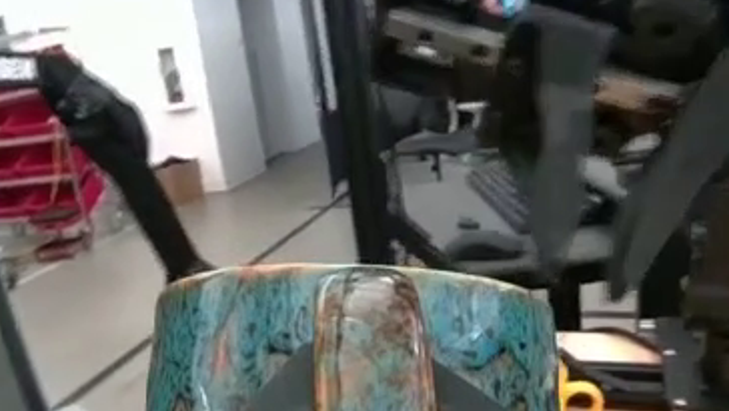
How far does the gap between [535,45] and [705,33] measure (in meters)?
0.056

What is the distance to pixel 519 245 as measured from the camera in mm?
1042

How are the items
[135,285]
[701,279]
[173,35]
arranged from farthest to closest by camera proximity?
[173,35]
[135,285]
[701,279]

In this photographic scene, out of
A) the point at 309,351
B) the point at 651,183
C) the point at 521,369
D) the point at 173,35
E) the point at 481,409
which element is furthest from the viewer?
the point at 173,35

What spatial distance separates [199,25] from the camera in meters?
5.056

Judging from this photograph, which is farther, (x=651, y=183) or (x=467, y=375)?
(x=651, y=183)

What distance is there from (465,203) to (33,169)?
12.684 feet

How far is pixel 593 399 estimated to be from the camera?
2.070 ft

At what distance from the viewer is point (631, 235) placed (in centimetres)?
20.1

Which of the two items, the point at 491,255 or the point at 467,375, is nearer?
the point at 467,375

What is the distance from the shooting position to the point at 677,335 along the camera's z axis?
0.803 m

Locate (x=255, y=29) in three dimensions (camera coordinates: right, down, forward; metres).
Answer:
(-0.953, -1.514, 5.646)

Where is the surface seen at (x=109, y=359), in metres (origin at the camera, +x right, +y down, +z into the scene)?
(-1.166, 0.702, 2.821)

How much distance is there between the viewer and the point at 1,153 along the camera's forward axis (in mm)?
4218

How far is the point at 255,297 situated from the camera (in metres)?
0.113

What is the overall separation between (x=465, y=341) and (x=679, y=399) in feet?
2.183

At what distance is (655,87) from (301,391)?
19.3cm

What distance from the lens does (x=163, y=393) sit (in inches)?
4.66

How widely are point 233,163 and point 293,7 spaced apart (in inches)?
63.94

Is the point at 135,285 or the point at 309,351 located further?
the point at 135,285

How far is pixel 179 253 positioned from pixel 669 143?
0.684m

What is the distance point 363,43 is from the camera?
2.290 feet

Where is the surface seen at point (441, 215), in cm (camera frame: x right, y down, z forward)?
(14.4, 2.1, 126.8)
